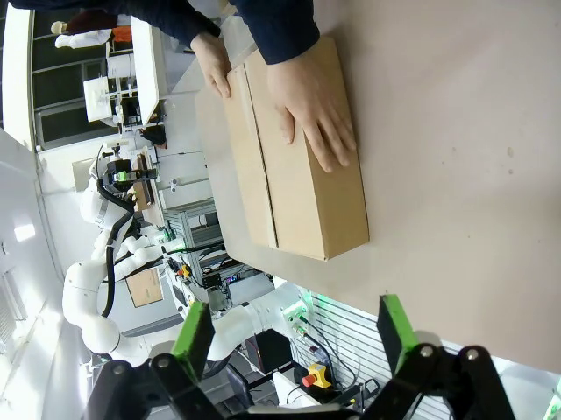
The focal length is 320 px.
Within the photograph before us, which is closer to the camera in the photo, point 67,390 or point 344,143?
point 344,143

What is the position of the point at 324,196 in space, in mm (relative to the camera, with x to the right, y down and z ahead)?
(65, -33, 462)

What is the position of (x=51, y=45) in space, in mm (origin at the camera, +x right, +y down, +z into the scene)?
(-4601, -3488, 4442)

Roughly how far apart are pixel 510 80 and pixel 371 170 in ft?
0.847

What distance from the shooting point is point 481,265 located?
35.2cm

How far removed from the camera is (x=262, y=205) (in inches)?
23.08

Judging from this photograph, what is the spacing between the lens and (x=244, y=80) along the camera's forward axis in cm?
52.5

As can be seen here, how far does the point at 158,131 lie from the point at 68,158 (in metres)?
1.879

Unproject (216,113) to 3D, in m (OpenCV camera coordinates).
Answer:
(-0.193, -0.318, 0.907)

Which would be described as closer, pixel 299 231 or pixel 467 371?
pixel 467 371

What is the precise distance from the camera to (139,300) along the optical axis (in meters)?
3.256

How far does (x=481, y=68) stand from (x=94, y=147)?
5.950m

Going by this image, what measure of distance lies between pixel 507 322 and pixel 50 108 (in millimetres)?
6588

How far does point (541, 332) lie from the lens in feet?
0.931

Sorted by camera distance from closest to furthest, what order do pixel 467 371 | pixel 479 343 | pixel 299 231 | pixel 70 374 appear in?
pixel 467 371
pixel 479 343
pixel 299 231
pixel 70 374

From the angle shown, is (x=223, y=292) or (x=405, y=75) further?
(x=223, y=292)

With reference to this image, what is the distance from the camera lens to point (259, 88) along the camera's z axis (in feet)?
1.636

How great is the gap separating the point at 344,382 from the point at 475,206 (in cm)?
80.5

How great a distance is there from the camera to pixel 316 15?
46.7 centimetres

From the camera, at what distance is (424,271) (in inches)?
17.24

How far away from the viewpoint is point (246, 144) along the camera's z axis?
57.9 cm

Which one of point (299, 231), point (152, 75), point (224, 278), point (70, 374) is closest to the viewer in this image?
point (299, 231)

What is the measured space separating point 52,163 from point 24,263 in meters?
2.340
